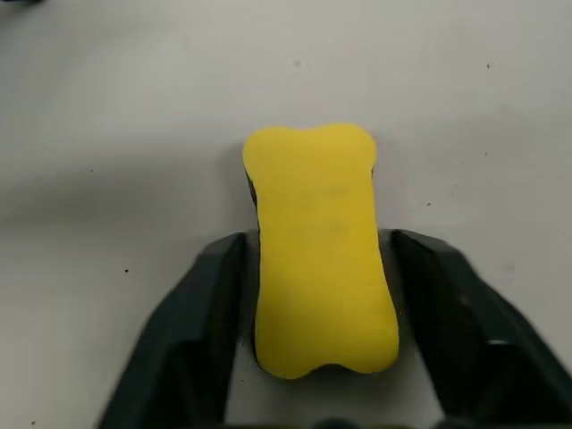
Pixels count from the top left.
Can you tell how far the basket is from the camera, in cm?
Basket not visible

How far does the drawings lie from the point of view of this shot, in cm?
Not in this picture

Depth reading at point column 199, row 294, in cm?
6.9 centimeters

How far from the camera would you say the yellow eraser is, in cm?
8.8 centimeters

